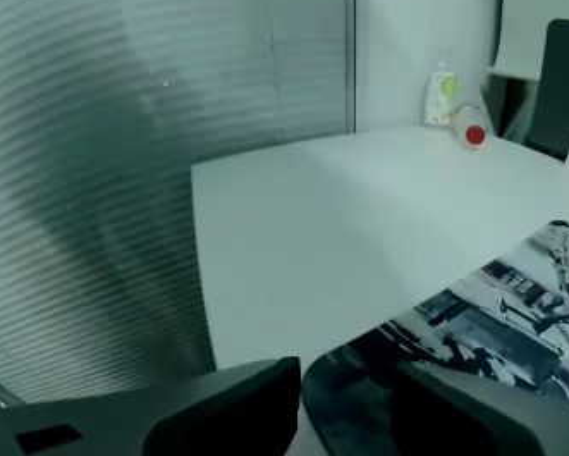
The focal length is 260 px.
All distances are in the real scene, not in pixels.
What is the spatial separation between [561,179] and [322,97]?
0.44 meters

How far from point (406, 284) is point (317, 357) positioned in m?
0.07

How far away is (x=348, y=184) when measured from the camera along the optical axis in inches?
11.47

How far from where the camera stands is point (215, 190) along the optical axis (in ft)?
1.08

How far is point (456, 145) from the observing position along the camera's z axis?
38.3 centimetres

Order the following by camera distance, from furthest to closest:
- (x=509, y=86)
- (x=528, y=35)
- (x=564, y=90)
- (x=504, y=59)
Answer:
1. (x=509, y=86)
2. (x=504, y=59)
3. (x=528, y=35)
4. (x=564, y=90)

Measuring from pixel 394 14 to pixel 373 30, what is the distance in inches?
2.41

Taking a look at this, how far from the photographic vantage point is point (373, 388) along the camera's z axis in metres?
0.11

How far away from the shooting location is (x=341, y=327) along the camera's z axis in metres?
0.14

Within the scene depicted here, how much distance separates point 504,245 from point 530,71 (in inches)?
22.98

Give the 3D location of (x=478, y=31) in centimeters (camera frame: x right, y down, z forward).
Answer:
(46.5, -51.0, 44.6)

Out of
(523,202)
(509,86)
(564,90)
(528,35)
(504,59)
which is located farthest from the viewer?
(509,86)

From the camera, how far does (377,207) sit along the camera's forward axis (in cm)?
24.2

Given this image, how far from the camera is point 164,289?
1.858 ft

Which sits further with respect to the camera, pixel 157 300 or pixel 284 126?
pixel 157 300

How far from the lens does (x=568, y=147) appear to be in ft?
0.88

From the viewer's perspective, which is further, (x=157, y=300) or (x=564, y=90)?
(x=157, y=300)

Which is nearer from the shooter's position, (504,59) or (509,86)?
(504,59)

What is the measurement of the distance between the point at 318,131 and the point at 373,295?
1.406ft

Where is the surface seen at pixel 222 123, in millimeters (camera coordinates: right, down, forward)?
(-114, -184, 450)

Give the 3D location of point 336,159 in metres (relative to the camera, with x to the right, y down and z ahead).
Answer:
(0.074, -0.103, 0.372)

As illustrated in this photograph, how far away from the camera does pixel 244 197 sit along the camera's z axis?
0.30m

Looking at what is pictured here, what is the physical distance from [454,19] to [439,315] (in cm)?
67.4
